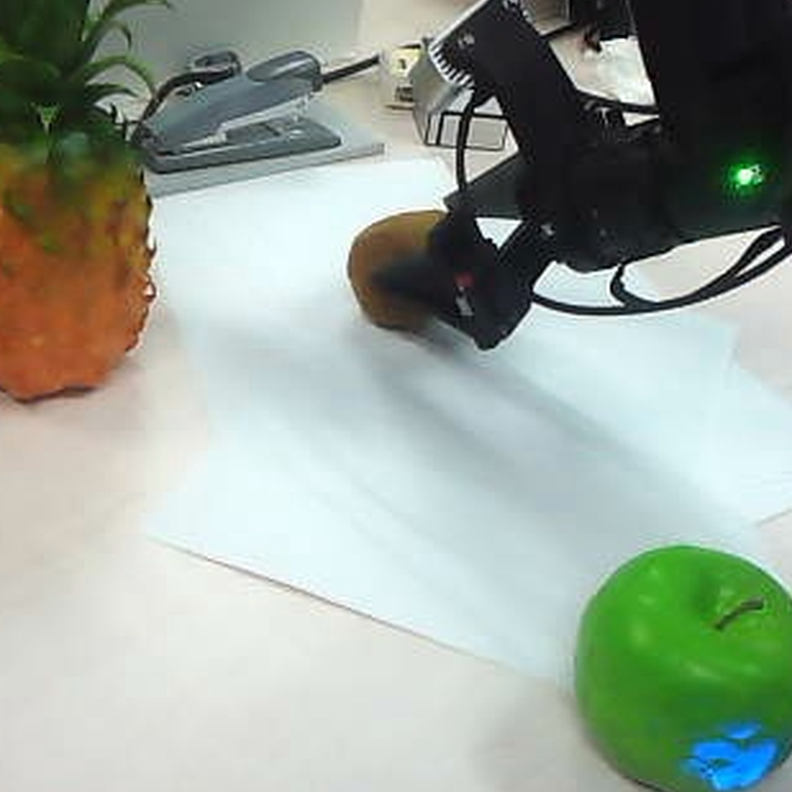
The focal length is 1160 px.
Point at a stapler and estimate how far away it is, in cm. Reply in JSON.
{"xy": [239, 119], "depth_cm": 72.6}
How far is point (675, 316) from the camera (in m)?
0.665
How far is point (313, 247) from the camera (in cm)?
66.6
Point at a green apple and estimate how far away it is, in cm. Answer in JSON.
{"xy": [695, 683], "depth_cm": 36.1}
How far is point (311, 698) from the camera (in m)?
0.408
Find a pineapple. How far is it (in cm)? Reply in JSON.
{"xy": [29, 247], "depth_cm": 46.5}
